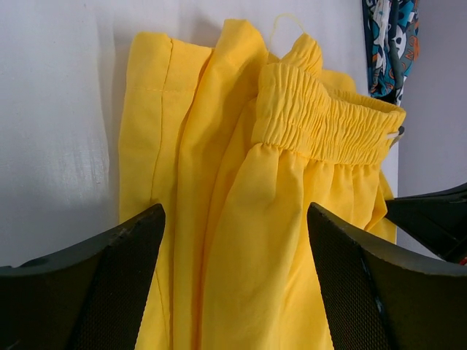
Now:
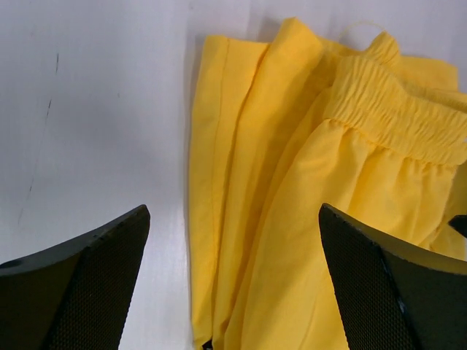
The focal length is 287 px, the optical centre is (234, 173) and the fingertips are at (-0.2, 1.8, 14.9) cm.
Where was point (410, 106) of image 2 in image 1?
[334, 112]
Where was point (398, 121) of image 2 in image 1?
[326, 129]
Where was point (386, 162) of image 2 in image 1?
[321, 176]
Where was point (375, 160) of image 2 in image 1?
[310, 175]
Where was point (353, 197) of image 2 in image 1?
[301, 222]
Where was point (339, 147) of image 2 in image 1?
[277, 176]
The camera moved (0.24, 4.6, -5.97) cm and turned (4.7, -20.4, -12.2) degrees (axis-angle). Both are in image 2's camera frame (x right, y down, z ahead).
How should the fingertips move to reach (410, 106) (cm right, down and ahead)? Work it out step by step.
Match in image 1: (334, 112)
Lens distortion: small
Without the rotation = (334, 112) rotated by (-4.7, 20.4, 12.2) degrees = (480, 165)
Disparity in x = 480 - 410 = 70 px
Pixels from centre = 480 - 234 = 246 px
Depth = (focal length * move right - pixels from centre * move ahead) / disparity = (287 * 0.24 - 246 * (-5.97)) / 70 = (68.88 - (-1468.62)) / 70 = 1537.5 / 70 = 22.0 cm
Right of the camera = (x - centre x) * depth / focal length = (410 - 234) * 22.0 / 287 = 13.5 cm
Down from the camera = (y - centre y) * depth / focal length = (106 - 173) * 22.0 / 287 = -5.1 cm
Offset = (right, down, depth) - fingertips = (13.5, -5.1, 22.0) - (-0.2, 1.8, 14.9) = (13.7, -6.9, 7.1) cm
Would closing now pinch that exact spot? no
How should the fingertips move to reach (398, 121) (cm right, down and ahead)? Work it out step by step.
Match in image 1: (326, 129)
Lens distortion: small
Without the rotation = (326, 129) rotated by (-4.7, 20.4, 12.2) degrees = (464, 183)
Disparity in x = 464 - 398 = 66 px
Pixels from centre = 464 - 234 = 230 px
Depth = (focal length * move right - pixels from centre * move ahead) / disparity = (287 * 0.24 - 230 * (-5.97)) / 66 = (68.88 - (-1373.1)) / 66 = 1441.98 / 66 = 21.8 cm
Right of the camera = (x - centre x) * depth / focal length = (398 - 234) * 21.8 / 287 = 12.5 cm
Down from the camera = (y - centre y) * depth / focal length = (121 - 173) * 21.8 / 287 = -3.9 cm
Offset = (right, down, depth) - fingertips = (12.5, -3.9, 21.8) - (-0.2, 1.8, 14.9) = (12.7, -5.7, 6.9) cm
Would closing now pinch that exact spot? no
